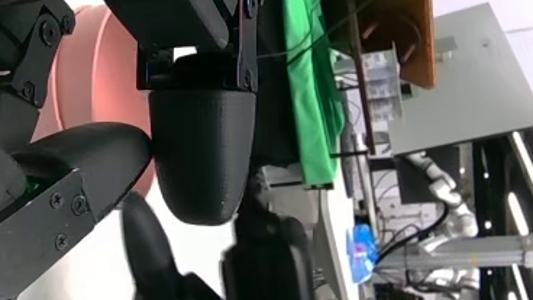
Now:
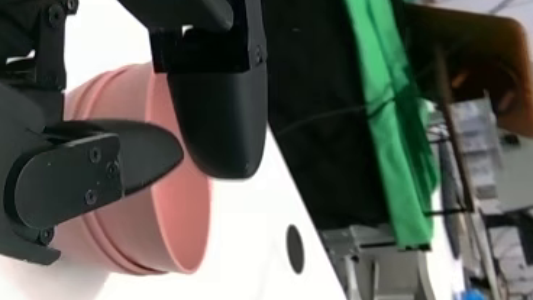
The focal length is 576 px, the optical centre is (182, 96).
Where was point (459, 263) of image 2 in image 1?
[351, 201]
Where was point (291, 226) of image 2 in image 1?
hidden
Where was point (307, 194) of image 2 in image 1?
hidden
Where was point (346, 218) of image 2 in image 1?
[260, 159]
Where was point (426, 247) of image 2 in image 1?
[329, 186]
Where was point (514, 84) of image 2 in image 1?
[417, 38]
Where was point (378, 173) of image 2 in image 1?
[292, 116]
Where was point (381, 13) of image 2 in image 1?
out of view
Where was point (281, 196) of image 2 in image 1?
hidden
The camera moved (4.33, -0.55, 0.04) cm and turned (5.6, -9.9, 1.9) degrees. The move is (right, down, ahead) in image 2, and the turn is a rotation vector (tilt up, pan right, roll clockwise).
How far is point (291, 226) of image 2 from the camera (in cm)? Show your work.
In image 1: hidden, so can't triangulate
Depth by eye ~ 71.2 cm
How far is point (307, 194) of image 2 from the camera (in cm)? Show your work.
In image 1: hidden, so can't triangulate
Depth by eye ~ 111.0 cm
